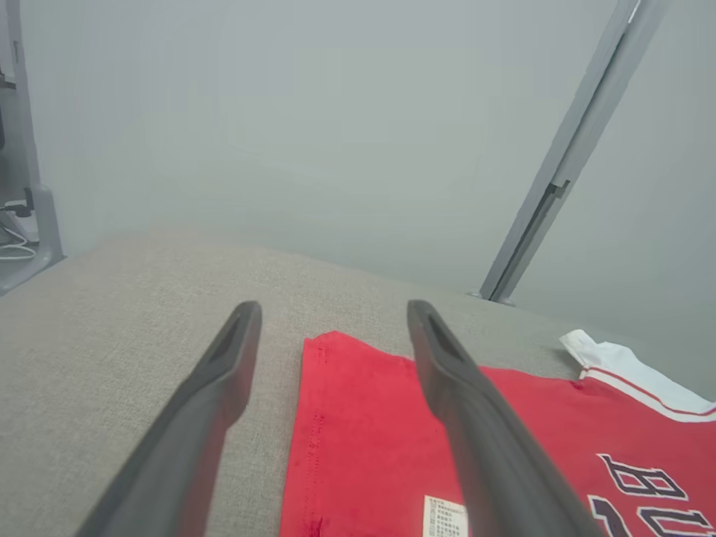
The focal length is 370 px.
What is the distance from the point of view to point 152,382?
0.773 feet

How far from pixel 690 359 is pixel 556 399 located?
31.6 centimetres

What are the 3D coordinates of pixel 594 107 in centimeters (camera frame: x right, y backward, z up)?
(38.9, -60.1, 26.5)

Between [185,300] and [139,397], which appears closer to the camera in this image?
[139,397]

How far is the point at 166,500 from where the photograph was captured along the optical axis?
0.171 feet

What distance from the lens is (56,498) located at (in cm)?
16.7

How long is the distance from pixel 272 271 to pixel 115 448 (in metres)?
0.230

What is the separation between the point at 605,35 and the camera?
545 millimetres

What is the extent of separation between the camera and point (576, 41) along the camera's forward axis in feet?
1.800

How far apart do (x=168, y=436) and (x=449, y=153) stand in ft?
2.116

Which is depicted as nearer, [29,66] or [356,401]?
[356,401]

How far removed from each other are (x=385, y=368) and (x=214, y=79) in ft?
1.816

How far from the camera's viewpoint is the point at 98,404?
214mm

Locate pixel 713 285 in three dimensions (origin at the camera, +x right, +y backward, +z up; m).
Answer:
(0.713, -0.736, -0.034)

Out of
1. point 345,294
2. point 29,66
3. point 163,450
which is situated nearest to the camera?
point 163,450

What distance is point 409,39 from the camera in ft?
1.809

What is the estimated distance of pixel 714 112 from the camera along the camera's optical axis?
58.7cm

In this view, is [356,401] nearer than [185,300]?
Yes

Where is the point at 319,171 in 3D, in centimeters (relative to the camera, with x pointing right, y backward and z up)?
(-7.0, -65.4, 17.4)

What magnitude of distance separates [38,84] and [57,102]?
41mm

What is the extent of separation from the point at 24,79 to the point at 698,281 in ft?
4.344

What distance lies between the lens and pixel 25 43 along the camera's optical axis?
1.808 feet

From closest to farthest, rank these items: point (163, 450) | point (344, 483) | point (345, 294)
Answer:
point (163, 450)
point (344, 483)
point (345, 294)
